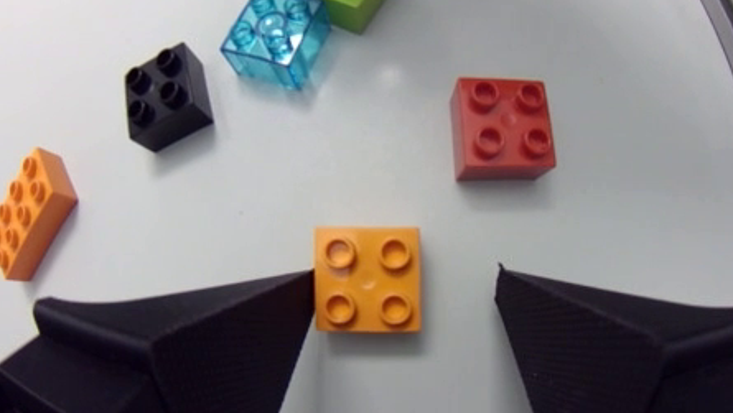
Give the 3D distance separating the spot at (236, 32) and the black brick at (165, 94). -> Best guess: 1.4 inches.
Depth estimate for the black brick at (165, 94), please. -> Roughly 4.8 inches.
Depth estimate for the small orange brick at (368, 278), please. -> It's about 4.2 inches away.
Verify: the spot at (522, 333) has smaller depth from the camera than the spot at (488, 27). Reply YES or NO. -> YES
